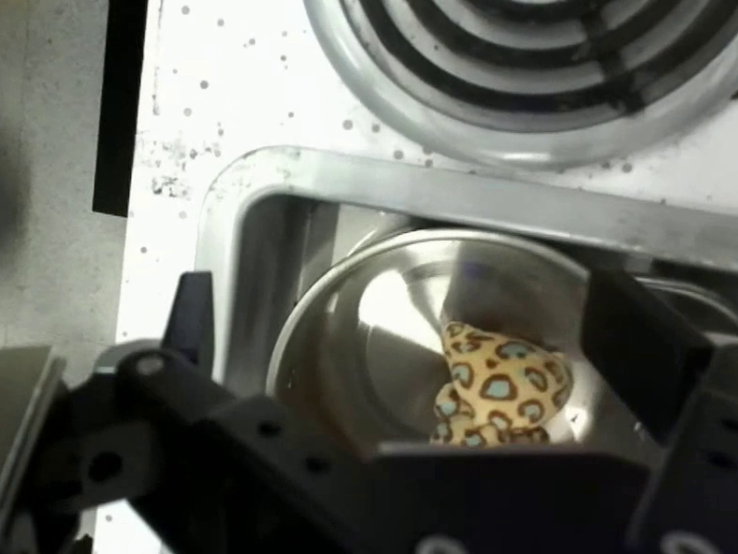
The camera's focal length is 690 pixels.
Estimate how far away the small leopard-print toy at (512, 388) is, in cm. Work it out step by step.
True size: about 3.4 cm
Edges: (449, 382), (568, 394)
Size in pixels = sqrt((568 - 449)^2 + (394 - 382)^2) = 120 px
Depth = focal length * true size / size in pixels = 690 * 3.4 / 120 = 19.6 cm
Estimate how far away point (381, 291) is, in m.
0.22
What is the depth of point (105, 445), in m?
0.10
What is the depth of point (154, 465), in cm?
10.3
